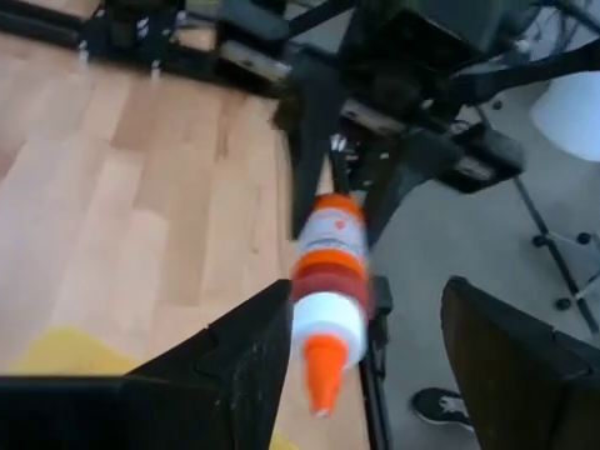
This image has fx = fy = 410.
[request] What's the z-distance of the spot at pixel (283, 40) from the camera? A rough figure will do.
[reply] 21 cm
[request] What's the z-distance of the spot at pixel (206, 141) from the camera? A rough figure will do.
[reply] 65 cm
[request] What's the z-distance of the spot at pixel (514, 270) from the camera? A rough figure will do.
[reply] 197 cm
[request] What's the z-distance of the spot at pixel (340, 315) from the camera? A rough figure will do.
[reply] 14 cm
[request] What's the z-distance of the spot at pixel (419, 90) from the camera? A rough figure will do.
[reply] 23 cm
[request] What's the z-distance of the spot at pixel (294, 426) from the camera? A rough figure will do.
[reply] 42 cm
